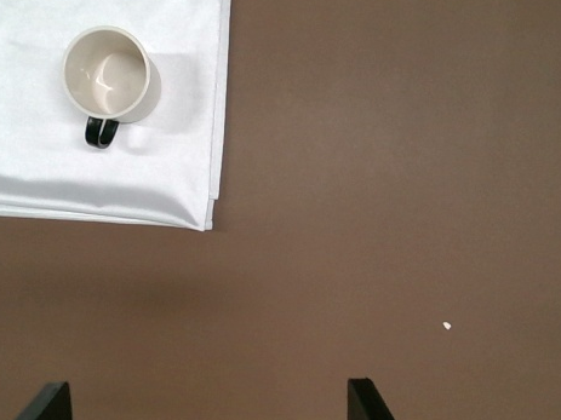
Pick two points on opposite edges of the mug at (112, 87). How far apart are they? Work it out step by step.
Actual span ≈ 10.7 cm
Edge pixels: (88, 29), (127, 123)
Span in pixels = √((127 - 88)² + (123 - 29)²) = 102 px
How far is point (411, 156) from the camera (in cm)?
56.5
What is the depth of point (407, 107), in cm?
56.1
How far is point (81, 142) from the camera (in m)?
0.572
